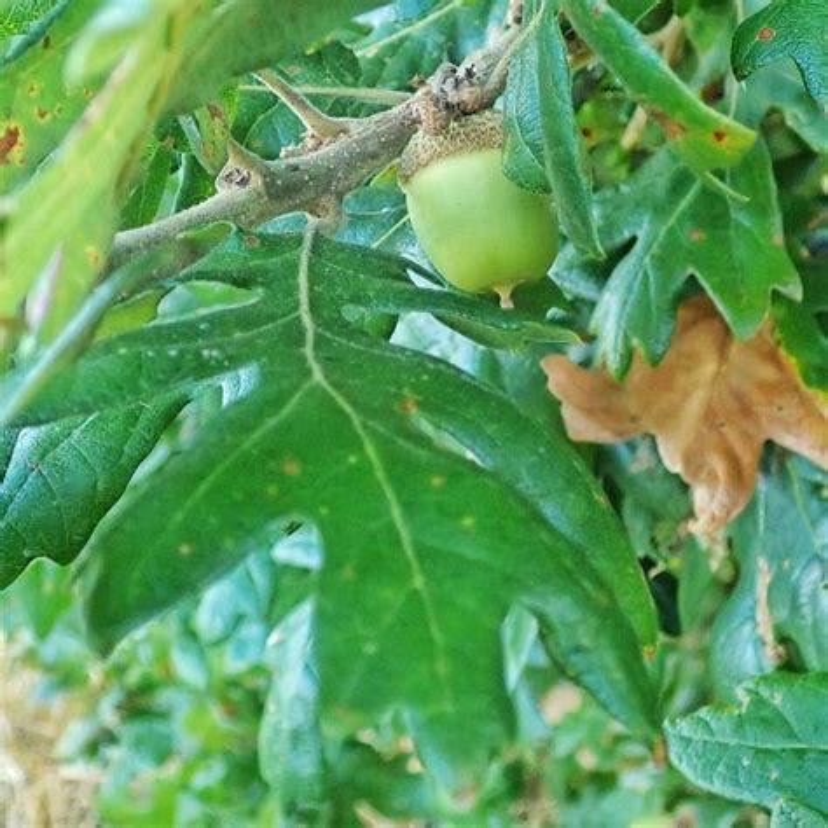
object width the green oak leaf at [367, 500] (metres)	0.071
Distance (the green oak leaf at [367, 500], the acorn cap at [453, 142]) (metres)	0.076
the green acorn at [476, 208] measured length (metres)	0.025
